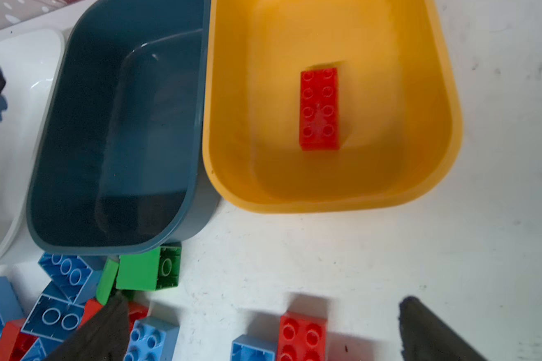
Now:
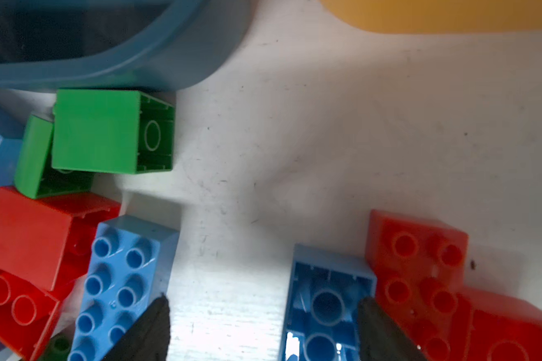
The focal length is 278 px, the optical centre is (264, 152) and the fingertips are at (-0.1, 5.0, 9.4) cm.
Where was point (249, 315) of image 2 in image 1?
out of view
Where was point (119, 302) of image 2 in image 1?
out of view
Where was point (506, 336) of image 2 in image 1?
out of view
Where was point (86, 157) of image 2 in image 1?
[131, 282]
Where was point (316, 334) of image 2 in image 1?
out of view
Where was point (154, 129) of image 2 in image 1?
[168, 263]
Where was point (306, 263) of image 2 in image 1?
[238, 344]
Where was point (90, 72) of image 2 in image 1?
[137, 250]
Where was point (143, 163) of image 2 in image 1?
[160, 284]
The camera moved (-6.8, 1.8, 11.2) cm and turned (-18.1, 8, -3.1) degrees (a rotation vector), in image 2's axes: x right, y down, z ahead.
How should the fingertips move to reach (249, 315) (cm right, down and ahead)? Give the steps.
In image 1: out of view, so can't triangulate
Depth by eye ≈ 13.4 cm
Right of the camera ≈ -0.7 cm
Down from the camera ≈ 7.4 cm
From the fingertips = (right, down, depth) - fingertips = (-0.7, 7.4, 13.4) - (-0.1, 5.0, 9.4) = (-0.6, 2.4, 4.0) cm
Is that point where the fingertips would close? no
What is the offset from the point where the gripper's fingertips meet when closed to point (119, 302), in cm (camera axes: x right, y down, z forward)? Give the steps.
In image 1: out of view, so can't triangulate
Depth by eye ≈ 11.7 cm
Right of the camera ≈ -6.1 cm
Down from the camera ≈ 6.0 cm
From the fingertips = (right, down, depth) - fingertips = (-6.1, 6.0, 11.7) - (-0.1, 5.0, 9.4) = (-6.0, 1.0, 2.3) cm
Is that point where the fingertips would close? no
